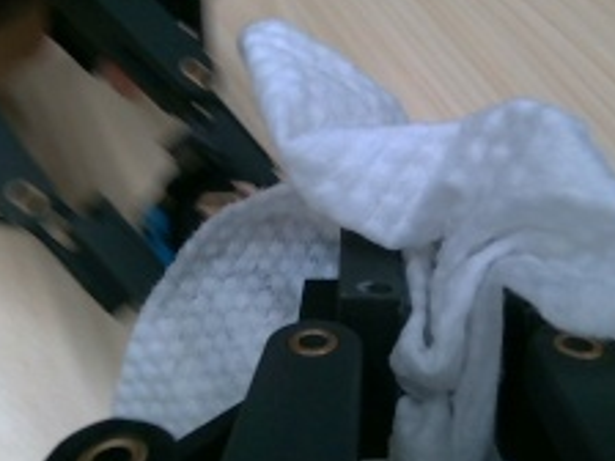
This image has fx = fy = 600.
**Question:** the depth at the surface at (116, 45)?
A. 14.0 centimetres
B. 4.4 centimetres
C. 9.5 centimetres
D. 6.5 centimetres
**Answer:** A

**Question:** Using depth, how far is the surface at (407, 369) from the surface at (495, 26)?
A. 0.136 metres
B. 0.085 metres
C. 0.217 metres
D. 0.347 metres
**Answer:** C

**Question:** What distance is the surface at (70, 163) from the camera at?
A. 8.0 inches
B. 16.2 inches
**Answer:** A

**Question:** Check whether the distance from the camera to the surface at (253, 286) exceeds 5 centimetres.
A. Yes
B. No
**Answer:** A

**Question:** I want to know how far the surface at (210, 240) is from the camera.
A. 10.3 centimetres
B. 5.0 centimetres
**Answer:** A

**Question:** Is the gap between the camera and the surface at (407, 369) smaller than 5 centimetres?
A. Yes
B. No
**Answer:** B

